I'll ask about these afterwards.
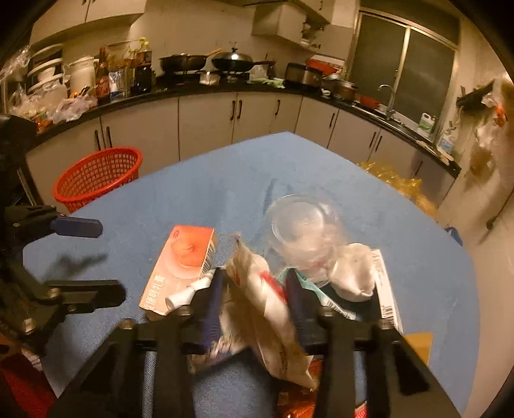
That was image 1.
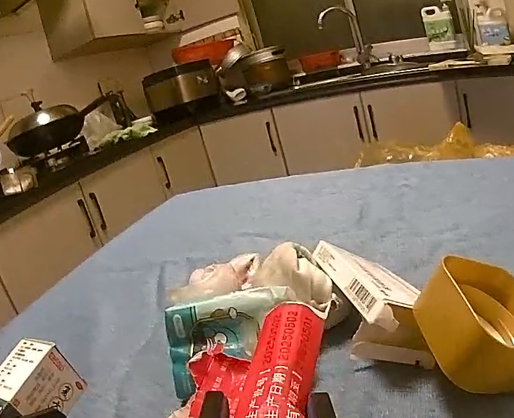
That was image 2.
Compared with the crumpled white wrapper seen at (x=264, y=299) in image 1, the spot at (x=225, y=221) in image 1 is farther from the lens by 15.6 centimetres.
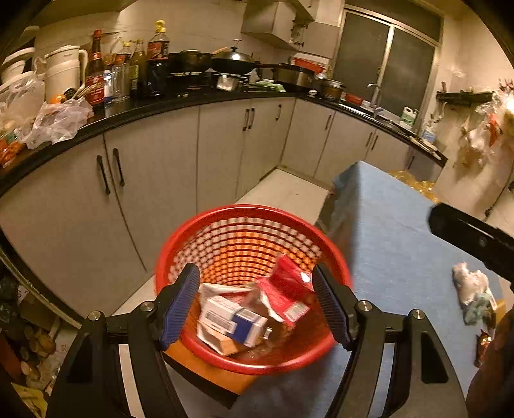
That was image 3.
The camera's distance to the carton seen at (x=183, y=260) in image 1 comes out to 17.7 centimetres.
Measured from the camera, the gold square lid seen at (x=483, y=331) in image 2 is 15.7 centimetres away.
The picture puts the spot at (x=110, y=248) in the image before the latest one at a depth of 55.5 centimetres.
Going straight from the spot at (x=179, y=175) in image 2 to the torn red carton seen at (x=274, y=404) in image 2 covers 169.3 centimetres.
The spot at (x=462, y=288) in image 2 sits 21.2 centimetres from the camera.
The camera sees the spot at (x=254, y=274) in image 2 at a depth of 28.4 centimetres.
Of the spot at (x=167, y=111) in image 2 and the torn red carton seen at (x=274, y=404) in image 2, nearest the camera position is the torn red carton seen at (x=274, y=404) in image 2.
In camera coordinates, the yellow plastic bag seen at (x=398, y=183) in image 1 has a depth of 65.1 centimetres.
